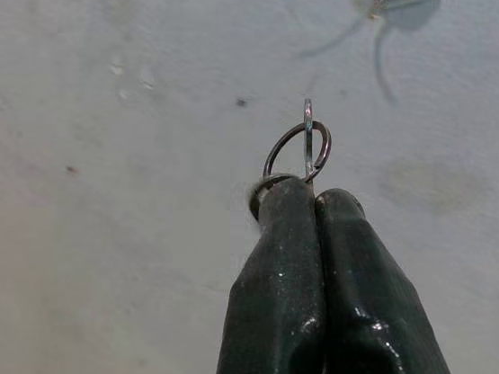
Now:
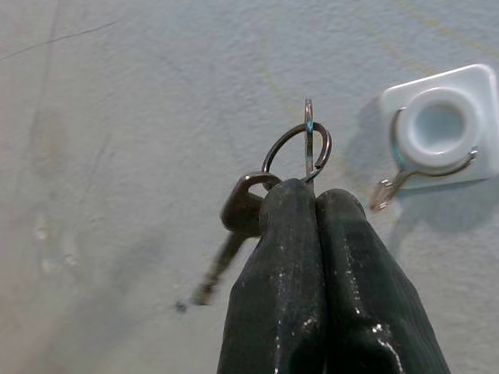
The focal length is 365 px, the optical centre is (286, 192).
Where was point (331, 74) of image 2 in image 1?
out of view
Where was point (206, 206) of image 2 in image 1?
[260, 31]
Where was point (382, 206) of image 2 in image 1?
[374, 17]
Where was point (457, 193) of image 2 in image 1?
[414, 8]
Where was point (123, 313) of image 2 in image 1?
[197, 115]
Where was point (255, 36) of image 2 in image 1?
out of view
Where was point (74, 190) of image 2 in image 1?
[147, 31]
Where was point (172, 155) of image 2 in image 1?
out of view
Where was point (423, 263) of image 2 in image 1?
[394, 50]
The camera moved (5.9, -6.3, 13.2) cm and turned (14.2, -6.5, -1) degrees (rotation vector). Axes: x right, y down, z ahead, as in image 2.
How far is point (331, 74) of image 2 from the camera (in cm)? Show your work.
Match in image 1: out of view, so can't triangulate
Depth ≈ 15.6 cm
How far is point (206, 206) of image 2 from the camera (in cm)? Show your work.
Match in image 1: (260, 31)
Lens distortion: small
Corrected for the turn = (260, 31) rotated by (-14.2, 6.5, 1) degrees = (304, 130)
Parallax in x = 304 - 206 = 98 px
Pixels from centre = 304 - 286 = 18 px
Depth = (focal length × move right - pixels from centre × move ahead) / parallax = (365 × 5.9 - 18 × 13.2) / 98 = (2153.5 - 237.6) / 98 = 1915.9 / 98 = 19.6 cm
